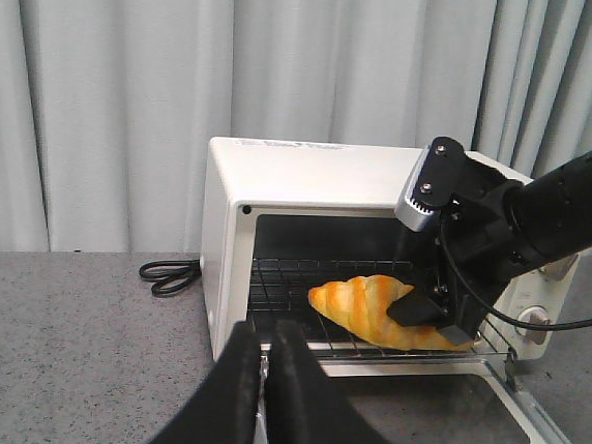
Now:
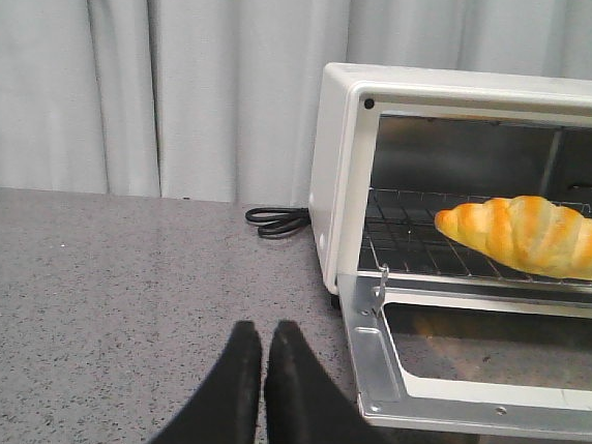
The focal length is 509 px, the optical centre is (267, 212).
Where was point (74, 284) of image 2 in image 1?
out of view
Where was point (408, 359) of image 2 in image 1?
hidden
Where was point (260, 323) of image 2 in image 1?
[154, 406]
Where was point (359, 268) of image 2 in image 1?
hidden
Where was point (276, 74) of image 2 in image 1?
[164, 131]
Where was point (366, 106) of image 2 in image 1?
[245, 211]
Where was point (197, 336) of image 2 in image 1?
[93, 428]
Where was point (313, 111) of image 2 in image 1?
[201, 166]
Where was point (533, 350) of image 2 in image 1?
[389, 402]
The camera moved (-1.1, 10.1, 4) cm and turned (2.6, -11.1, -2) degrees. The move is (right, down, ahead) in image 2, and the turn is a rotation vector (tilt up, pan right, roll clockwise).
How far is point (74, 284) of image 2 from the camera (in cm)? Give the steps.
Match in image 1: out of view, so can't triangulate
Depth by eye ≈ 48.0 cm
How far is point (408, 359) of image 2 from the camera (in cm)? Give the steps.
Match in image 1: hidden, so can't triangulate
Depth by eye ≈ 40.2 cm
